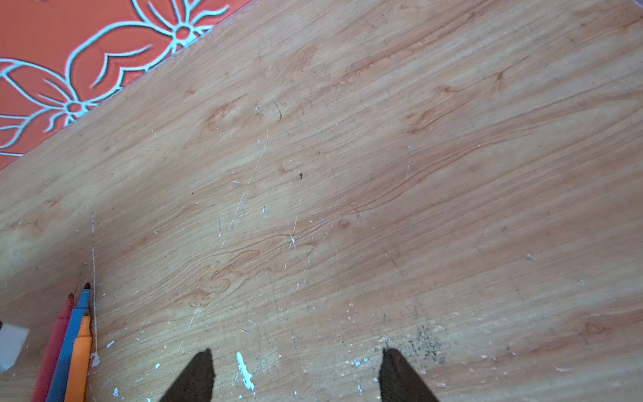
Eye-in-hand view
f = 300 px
The range from the camera to pixel [269, 284] is 25.7 cm.
Along the camera's viewing axis, pixel [57, 246] is 36.8 cm out.
The 3D distance between pixel [57, 246] and pixel [269, 284] comes to 32.1 cm.
The distance separating pixel [508, 54] and pixel [162, 348] is roughly 38.6 cm.
